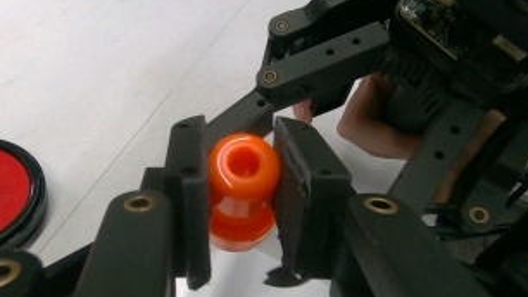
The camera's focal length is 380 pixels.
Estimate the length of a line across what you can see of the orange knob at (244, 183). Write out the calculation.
Physical size ~ 3.6 cm
Opposite edges: (244, 133), (244, 249)
Size in the image = 249 - 133 = 116 px
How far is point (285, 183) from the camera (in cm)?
9.9
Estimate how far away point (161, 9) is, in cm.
31.3
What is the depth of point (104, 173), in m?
0.211
